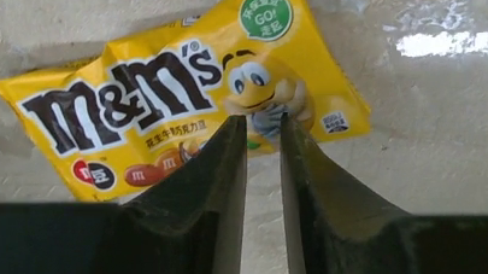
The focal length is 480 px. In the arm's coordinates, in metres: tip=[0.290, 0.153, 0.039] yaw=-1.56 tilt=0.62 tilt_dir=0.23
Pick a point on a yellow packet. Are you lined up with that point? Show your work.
Yellow packet: pixel (118, 118)
Spot straight below the gripper: (266, 116)
Gap right in the picture ≈ -0.053 m
Gap up in the picture ≈ -0.004 m
Picture right, in the arm's axes = (cos(yaw), sin(yaw)) = (cos(-1.56), sin(-1.56)) = (0.011, -1.000)
Picture up, in the arm's axes = (-sin(yaw), cos(yaw)) = (1.000, 0.011)
Move = gap right × picture right + gap up × picture up = -0.053 × (0.011, -1.000) + (-0.004) × (1.000, 0.011) = (-0.005, 0.053) m
Target = tip + move = (0.290, 0.153) + (-0.005, 0.053) = (0.285, 0.206) m
Distance to move = √((-0.005)² + 0.053²) = 0.053 m
Lined up (within 0.02 m)? 0.053 ≥ 0.02, so no
